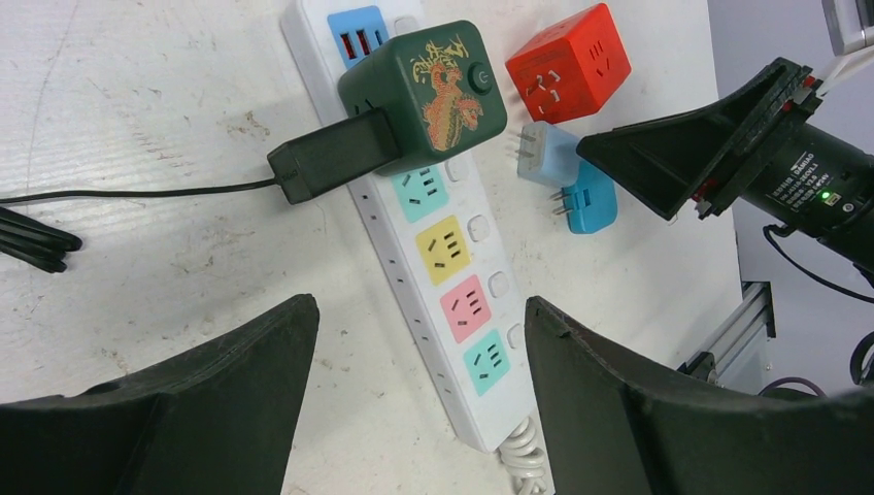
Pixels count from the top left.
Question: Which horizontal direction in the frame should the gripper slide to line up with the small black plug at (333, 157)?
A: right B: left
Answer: B

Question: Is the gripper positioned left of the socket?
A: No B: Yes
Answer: B

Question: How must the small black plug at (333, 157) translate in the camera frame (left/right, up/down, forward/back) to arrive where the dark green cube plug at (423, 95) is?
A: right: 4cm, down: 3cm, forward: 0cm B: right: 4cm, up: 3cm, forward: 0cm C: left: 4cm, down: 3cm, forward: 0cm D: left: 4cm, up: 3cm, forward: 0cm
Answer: B

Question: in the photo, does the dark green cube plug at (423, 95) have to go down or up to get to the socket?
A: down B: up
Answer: A

